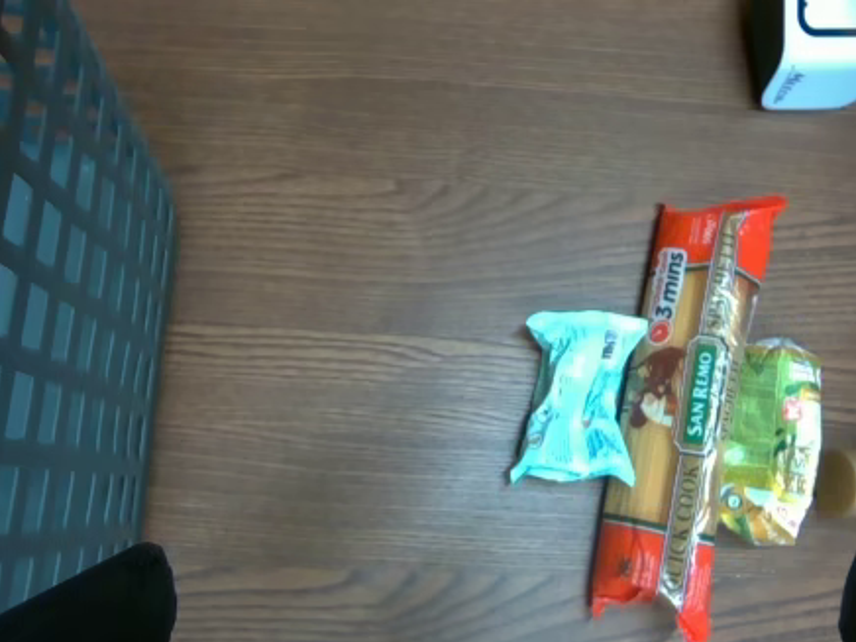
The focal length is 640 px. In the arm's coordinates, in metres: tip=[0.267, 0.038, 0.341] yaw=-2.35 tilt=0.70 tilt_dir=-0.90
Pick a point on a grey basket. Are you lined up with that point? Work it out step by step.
Grey basket: pixel (20, 236)
Spot straight below the gripper: (442, 526)
Error right in the image ~ -0.180 m
Error up in the image ~ 0.116 m
Image right, in the arm's axes = (cos(yaw), sin(yaw)) = (cos(-2.35), sin(-2.35)) = (-0.703, -0.711)
Image up, in the arm's axes = (-sin(yaw), cos(yaw)) = (0.711, -0.703)
Move = error right * image right + error up * image up = -0.180 * (-0.703, -0.711) + 0.116 * (0.711, -0.703) = (0.209, 0.046) m
New position = tip + move = (0.267, 0.038) + (0.209, 0.046) = (0.476, 0.084) m
Distance to move = sqrt(0.209**2 + 0.046**2) = 0.214 m
Lined up (within 0.02 m)? 0.214 >= 0.02, so no
